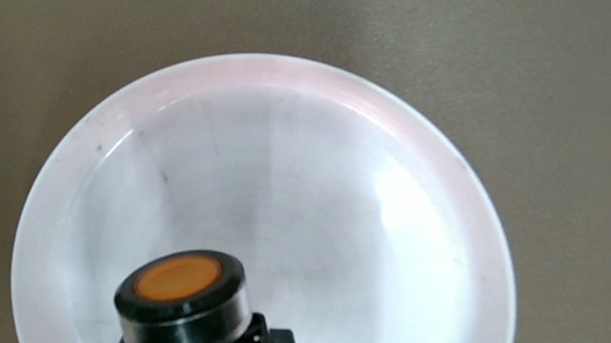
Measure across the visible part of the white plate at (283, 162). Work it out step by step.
Real span: about 17.9 cm
Edge pixels: (22, 212), (509, 259)
Span in the image = sqrt((509 - 22)^2 + (259 - 212)^2) = 489 px
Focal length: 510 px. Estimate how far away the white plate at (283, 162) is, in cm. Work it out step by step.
Distance = focal length * real span / span in the image = 510 * 17.9 / 489 = 18.7 cm
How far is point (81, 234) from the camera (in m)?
0.20
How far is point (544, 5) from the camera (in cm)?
17.6
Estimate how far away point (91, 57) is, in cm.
19.8
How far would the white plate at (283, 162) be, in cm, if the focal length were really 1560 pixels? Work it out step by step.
Distance = focal length * real span / span in the image = 1560 * 17.9 / 489 = 57.1 cm
